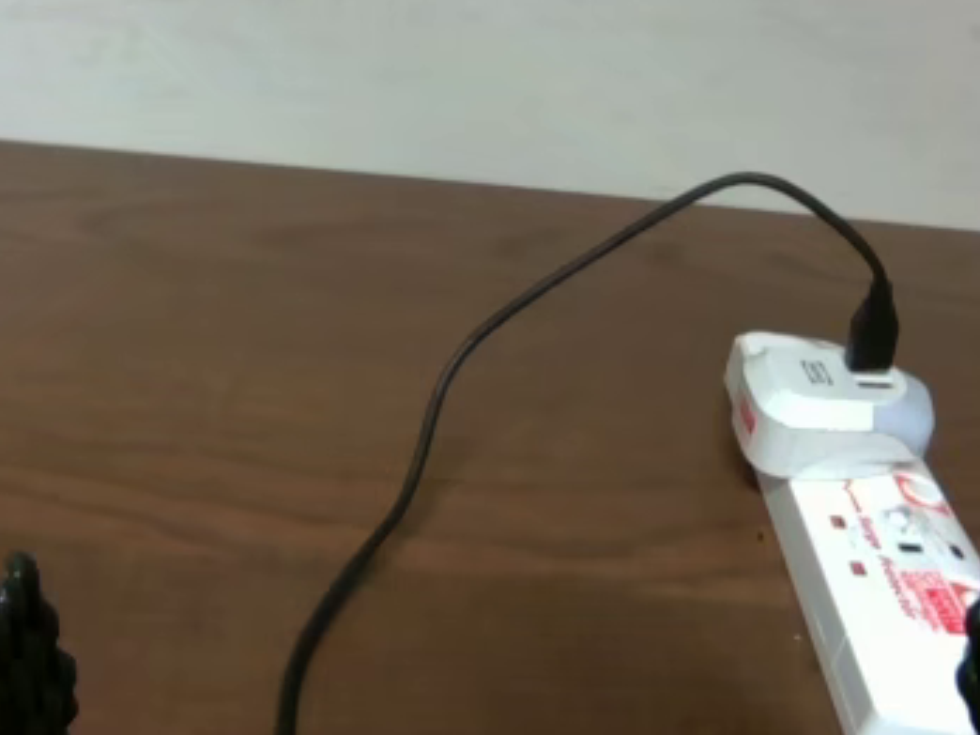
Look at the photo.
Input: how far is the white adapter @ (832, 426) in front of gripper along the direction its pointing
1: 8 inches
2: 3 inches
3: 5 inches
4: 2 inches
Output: 1
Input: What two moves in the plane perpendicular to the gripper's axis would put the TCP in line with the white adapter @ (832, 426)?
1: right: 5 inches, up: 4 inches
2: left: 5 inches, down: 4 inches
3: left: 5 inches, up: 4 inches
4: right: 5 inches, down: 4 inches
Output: 4
